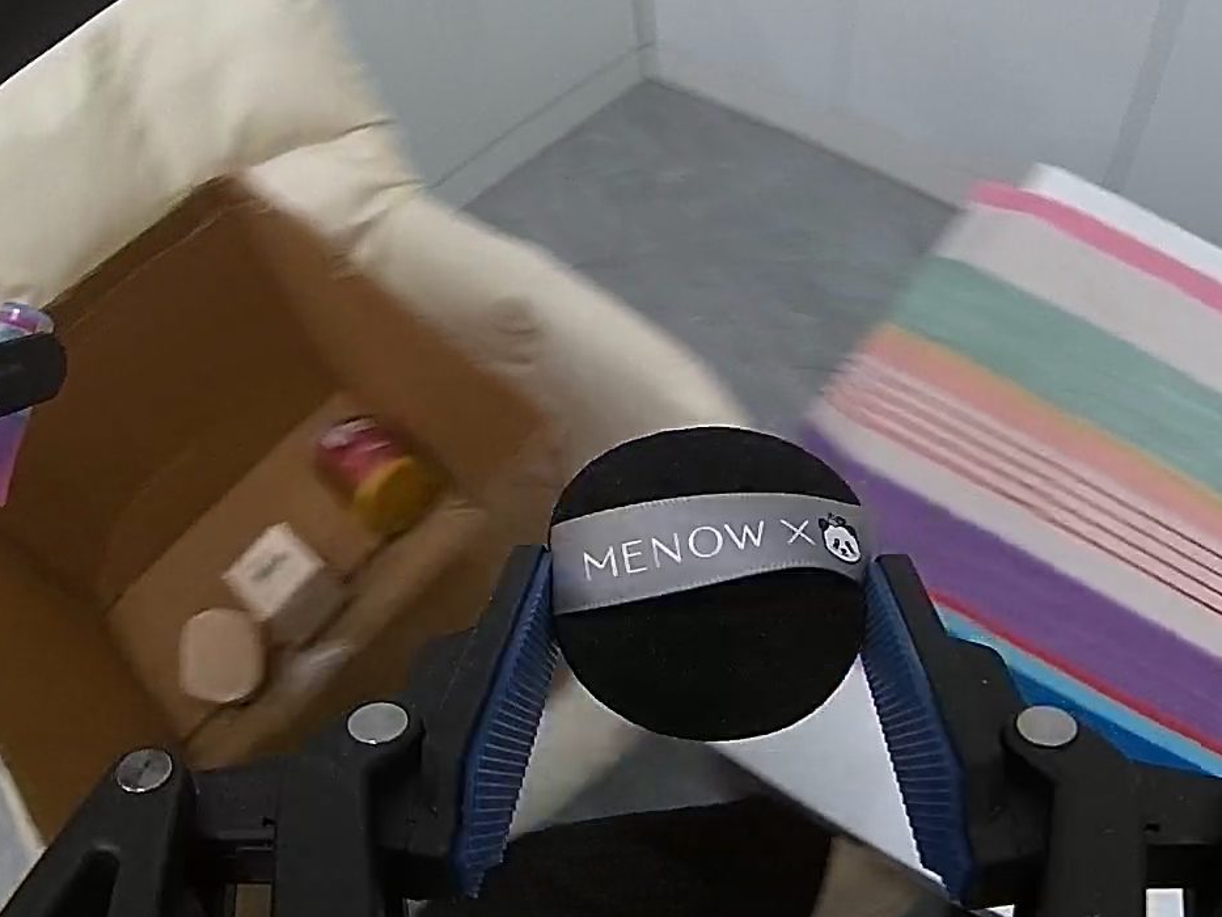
### How far away from the viewer does the striped cloth sit?
44.8cm

### Ignore everything else; how wide is the black round powder puff?
4.7cm

### distance camera the black round powder puff
11.8cm

### How far is the small white box at (280,574) from the yellow lid at (396,493)?
9.0cm

